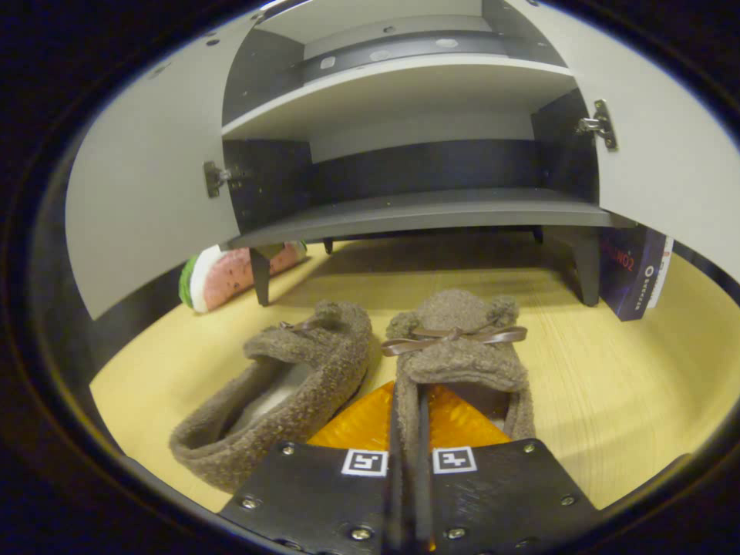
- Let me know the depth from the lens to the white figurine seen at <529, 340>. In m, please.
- I don't see any white figurine in this image.
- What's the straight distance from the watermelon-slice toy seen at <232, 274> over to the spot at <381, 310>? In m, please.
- It comes to 0.312m.
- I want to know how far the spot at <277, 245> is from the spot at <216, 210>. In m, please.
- They're about 0.111m apart.
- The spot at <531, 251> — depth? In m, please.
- Estimated at 0.390m.
